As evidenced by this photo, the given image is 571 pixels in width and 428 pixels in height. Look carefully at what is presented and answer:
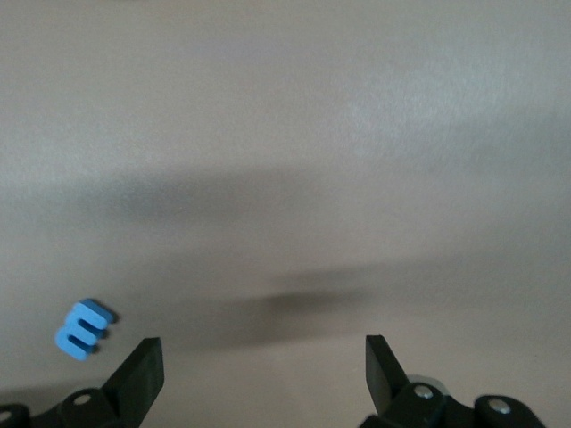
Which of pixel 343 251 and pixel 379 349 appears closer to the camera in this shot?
pixel 379 349

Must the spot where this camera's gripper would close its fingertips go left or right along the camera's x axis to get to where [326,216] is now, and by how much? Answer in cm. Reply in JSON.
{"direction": "right", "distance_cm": 3.5}

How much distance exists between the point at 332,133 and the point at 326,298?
0.337 feet

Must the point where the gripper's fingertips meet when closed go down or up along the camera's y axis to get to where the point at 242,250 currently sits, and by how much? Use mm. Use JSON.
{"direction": "up", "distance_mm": 38}

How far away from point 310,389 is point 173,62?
0.224 metres

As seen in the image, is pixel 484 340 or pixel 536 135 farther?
pixel 484 340

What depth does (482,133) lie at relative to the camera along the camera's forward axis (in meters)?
0.201

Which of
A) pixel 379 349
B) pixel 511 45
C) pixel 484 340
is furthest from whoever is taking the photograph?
pixel 484 340

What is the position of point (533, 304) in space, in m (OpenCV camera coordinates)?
(0.155, 0.056, 0.216)

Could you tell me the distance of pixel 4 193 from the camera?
0.217m

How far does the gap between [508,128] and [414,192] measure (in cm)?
6.5

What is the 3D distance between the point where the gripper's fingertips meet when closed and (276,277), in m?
0.059

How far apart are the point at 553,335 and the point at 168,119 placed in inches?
10.91

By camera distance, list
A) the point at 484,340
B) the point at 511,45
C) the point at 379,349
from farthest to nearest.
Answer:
1. the point at 484,340
2. the point at 511,45
3. the point at 379,349

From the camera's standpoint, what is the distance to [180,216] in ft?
0.706

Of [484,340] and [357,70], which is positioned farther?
[484,340]

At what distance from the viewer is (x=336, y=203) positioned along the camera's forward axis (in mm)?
211

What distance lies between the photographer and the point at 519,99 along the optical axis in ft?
0.648

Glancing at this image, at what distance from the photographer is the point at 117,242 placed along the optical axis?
0.720ft

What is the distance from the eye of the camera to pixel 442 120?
0.201 metres

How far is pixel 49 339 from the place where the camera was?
0.233 meters

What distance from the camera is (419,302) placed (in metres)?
0.219

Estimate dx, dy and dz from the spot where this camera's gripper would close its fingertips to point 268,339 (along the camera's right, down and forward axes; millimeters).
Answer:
(-2, 22, 63)

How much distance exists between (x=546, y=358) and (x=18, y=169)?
0.357 m

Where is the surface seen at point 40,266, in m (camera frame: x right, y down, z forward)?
(-0.162, 0.033, 0.224)

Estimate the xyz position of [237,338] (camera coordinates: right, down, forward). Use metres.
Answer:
(-0.033, 0.081, 0.227)

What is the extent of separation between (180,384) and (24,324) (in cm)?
11.3
